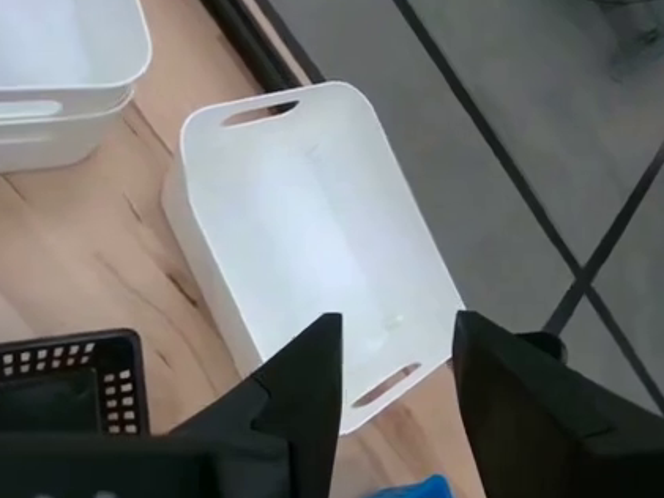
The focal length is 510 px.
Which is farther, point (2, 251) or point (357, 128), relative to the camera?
point (357, 128)

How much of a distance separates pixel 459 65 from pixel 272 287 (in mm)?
1734

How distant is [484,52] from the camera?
1966 mm

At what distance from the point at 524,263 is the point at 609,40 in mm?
1552

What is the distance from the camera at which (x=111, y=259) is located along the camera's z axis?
320 mm

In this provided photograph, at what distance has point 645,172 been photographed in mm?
2376

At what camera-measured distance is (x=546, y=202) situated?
6.285 ft

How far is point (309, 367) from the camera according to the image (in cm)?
7.8

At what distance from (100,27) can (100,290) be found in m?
0.157

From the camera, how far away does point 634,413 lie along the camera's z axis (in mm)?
62

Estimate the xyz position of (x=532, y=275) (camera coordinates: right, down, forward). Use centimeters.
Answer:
(70.2, 9.1, 176.3)

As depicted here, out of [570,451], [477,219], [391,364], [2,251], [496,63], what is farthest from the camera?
[496,63]

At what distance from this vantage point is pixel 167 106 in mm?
363

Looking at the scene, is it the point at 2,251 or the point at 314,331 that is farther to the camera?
the point at 2,251

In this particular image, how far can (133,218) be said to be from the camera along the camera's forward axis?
33.3 cm

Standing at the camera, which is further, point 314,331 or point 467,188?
point 467,188

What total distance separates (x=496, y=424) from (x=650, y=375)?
2.311 metres

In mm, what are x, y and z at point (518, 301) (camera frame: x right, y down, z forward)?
(623, 176, 1689)

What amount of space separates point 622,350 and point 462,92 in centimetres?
115.9

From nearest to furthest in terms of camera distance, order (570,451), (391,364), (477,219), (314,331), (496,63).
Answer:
(570,451) < (314,331) < (391,364) < (477,219) < (496,63)

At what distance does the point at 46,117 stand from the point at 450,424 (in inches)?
14.23

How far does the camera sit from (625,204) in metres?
2.210

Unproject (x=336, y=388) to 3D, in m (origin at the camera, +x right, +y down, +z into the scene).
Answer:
(0.001, 0.026, 0.095)
